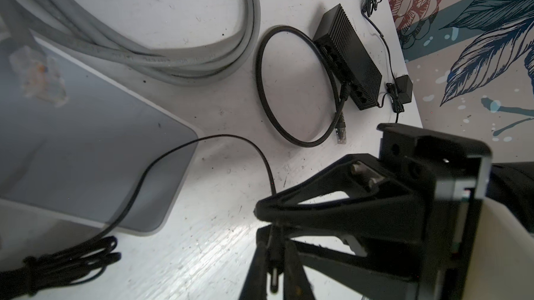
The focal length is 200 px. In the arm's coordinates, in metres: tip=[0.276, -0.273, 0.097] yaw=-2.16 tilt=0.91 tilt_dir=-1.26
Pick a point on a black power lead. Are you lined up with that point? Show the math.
Black power lead: pixel (60, 269)
Going straight down, the gripper lands at: (204, 222)
Offset right in the picture ≈ -0.076 m
Offset up in the picture ≈ -0.010 m
Picture right, in the arm's axes = (cos(yaw), sin(yaw)) = (cos(-2.16), sin(-2.16)) = (-0.556, -0.831)
Picture up, in the arm's axes = (-sin(yaw), cos(yaw)) = (0.831, -0.556)
Move = offset right * picture right + offset up * picture up = -0.076 * (-0.556, -0.831) + (-0.010) * (0.831, -0.556) = (0.034, 0.069) m
New position = tip + move = (0.276, -0.273) + (0.034, 0.069) = (0.310, -0.204) m
Distance to move = sqrt(0.034^2 + 0.069^2) = 0.077 m
Lined up (within 0.02 m)? 0.077 >= 0.02, so no
